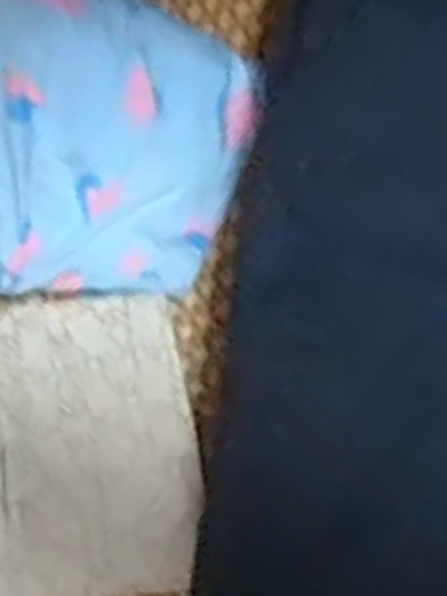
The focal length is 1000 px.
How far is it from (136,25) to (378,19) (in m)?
0.17

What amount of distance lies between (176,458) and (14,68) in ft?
0.90

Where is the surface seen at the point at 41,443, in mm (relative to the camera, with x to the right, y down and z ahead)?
(-115, 92, 617)

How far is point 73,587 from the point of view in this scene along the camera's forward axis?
607mm

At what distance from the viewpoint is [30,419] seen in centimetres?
62.0

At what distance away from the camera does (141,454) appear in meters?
0.63

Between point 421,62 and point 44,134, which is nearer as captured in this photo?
point 44,134

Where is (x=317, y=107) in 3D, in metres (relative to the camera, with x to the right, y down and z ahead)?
(0.066, -0.136, 0.723)

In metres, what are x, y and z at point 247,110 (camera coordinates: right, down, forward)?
(0.015, -0.128, 0.687)

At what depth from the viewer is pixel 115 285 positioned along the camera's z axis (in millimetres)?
667

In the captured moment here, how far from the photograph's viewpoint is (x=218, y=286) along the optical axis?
690 mm

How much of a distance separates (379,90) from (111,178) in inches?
8.08

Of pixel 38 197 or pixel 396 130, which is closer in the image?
pixel 38 197

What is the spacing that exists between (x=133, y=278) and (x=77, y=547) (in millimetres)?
181

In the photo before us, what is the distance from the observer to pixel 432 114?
0.72 meters

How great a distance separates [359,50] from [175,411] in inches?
11.25

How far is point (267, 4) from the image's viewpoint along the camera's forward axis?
738mm

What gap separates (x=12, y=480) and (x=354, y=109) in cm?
35.3

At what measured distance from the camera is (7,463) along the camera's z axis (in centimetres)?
59.8

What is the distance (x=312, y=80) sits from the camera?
71.9 cm
